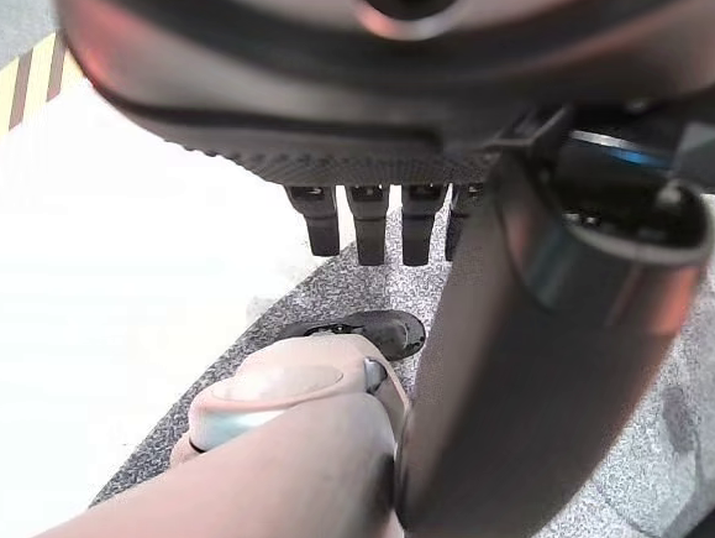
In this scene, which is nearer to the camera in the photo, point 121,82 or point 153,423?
point 121,82

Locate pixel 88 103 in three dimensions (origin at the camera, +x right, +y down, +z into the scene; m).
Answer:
(-0.361, -0.222, 0.535)

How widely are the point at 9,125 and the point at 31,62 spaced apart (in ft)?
0.30

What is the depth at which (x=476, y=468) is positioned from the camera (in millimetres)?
85

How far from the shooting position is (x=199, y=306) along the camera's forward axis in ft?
1.65

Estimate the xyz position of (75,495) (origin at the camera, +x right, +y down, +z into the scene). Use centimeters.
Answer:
(-33.7, 27.2, 46.2)

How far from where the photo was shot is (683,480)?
1.637 ft

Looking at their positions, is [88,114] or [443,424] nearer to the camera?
[443,424]

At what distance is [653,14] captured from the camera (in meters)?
0.04

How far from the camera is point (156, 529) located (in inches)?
3.12

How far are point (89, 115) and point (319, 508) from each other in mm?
614

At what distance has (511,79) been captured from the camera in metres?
0.05

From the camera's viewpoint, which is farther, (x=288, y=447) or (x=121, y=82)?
(x=288, y=447)

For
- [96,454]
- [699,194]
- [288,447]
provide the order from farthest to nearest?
[96,454] → [288,447] → [699,194]

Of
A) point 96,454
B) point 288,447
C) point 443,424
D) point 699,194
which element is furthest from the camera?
point 96,454

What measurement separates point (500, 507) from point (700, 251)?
0.07m

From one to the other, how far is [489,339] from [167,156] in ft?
1.83

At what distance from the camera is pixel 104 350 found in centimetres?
49.0

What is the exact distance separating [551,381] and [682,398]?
65.3cm

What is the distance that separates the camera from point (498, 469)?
8.3 cm

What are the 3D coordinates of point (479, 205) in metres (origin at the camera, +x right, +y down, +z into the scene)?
(0.023, -0.012, 0.070)

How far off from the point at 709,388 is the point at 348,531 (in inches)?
26.82

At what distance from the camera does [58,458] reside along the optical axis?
466mm
